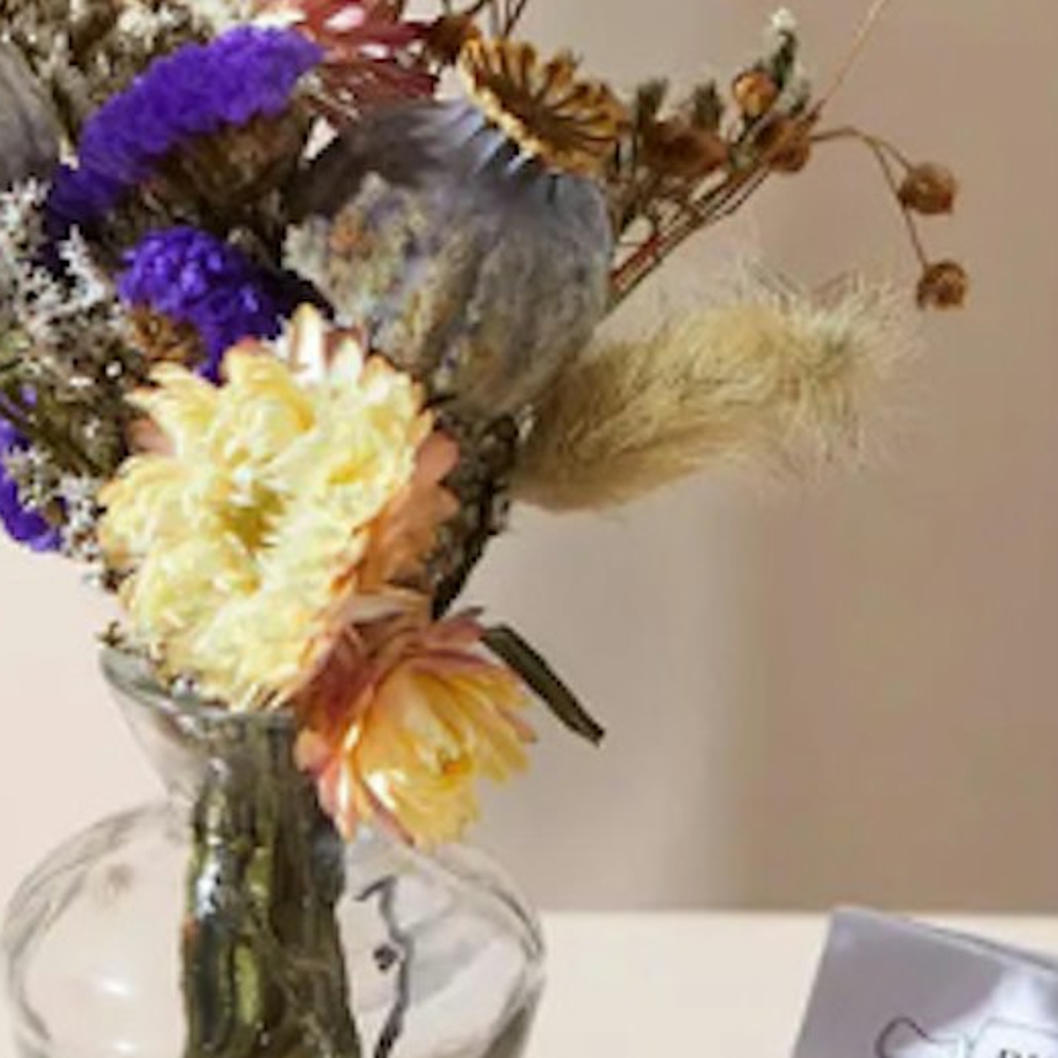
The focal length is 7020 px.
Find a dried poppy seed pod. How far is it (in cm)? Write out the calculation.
Position in the image: (456, 253)
Edges: (326, 147), (576, 355)
Apparent size = √((576 − 326)² + (355 − 147)²) = 325 px
Actual size ≈ 4.3 cm
Depth = focal length × actual size / apparent size = 7020 × 4.3 / 325 = 92.9 cm
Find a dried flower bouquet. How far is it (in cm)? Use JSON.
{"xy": [275, 306], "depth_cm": 93.5}
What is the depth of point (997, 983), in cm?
101.8
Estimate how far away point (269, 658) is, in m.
0.908
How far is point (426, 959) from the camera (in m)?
0.997
